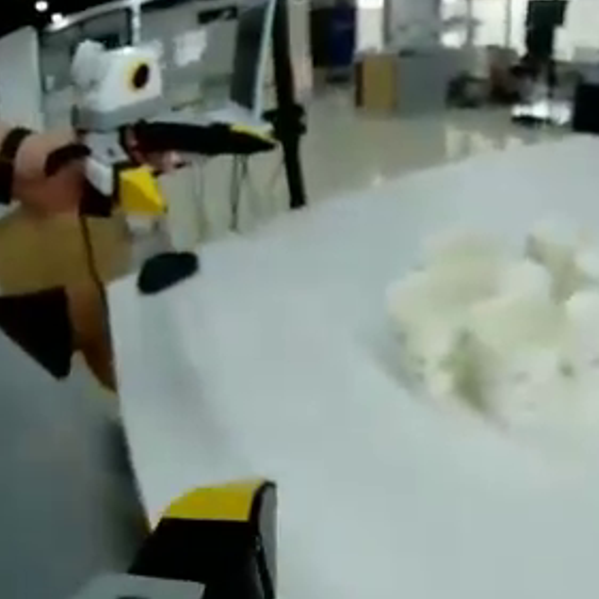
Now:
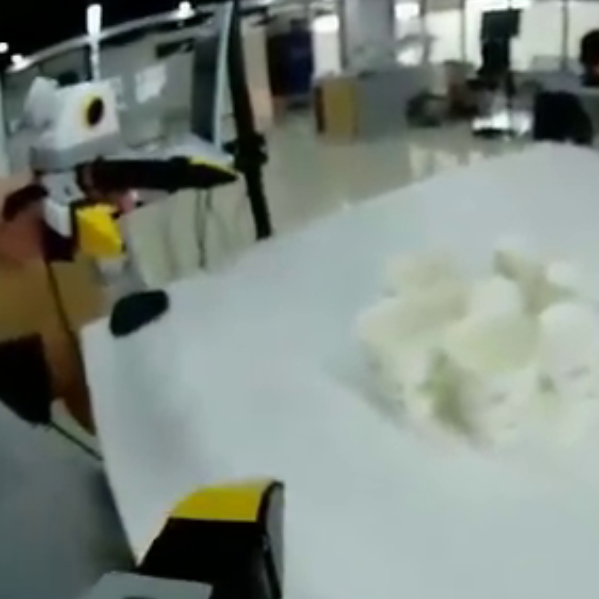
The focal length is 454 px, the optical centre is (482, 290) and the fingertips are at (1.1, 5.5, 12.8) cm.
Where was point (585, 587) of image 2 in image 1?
[588, 573]
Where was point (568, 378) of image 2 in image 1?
[589, 366]
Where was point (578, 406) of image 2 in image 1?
[598, 393]
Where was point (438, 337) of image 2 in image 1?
[463, 314]
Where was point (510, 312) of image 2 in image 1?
[537, 295]
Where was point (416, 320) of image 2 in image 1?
[443, 296]
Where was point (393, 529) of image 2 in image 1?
[403, 502]
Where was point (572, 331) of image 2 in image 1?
[596, 320]
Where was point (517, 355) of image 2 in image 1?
[541, 338]
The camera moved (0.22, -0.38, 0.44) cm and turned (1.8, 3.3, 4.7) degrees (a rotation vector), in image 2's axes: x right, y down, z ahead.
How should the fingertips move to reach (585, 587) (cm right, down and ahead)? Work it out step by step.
Match in image 1: (588, 573)
Lens distortion: too large to triangulate
Depth by eye ≈ 22.8 cm
Right of the camera ≈ 6.2 cm
Down from the camera ≈ 18.1 cm
Offset = (right, down, depth) - fingertips = (6.2, 18.1, 22.8) - (1.1, 5.5, 12.8) = (5.1, 12.6, 10.0) cm
If I closed now, would that point be between the fingertips? no
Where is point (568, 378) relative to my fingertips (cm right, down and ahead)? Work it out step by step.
Match in image 1: (589, 366)
Lens distortion: small
With the camera's turn undone = (589, 366) rotated by (-1.8, -3.3, -4.7) degrees = (569, 372)
Parallax in y = 372 - 378 = -6 px, too small to triangulate
Depth by eye ≈ 33.3 cm
Right of the camera ≈ 6.4 cm
Down from the camera ≈ 6.6 cm
Offset = (right, down, depth) - fingertips = (6.4, 6.6, 33.3) - (1.1, 5.5, 12.8) = (5.3, 1.1, 20.5) cm
If I closed now, would that point be between the fingertips? no
